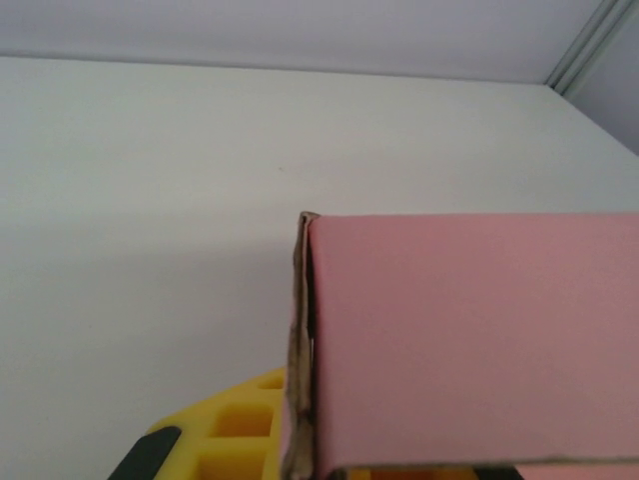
**Which object has the greater depth, the point at (437, 15) or the point at (551, 53)?
1: the point at (437, 15) 2: the point at (551, 53)**
2: the point at (551, 53)

**Which object has the greater depth, the point at (561, 260) or the point at (513, 159)?
1: the point at (513, 159) 2: the point at (561, 260)**
1: the point at (513, 159)

**Which object has the greater depth, the point at (83, 399) or the point at (387, 150)?
1: the point at (387, 150) 2: the point at (83, 399)**
1: the point at (387, 150)

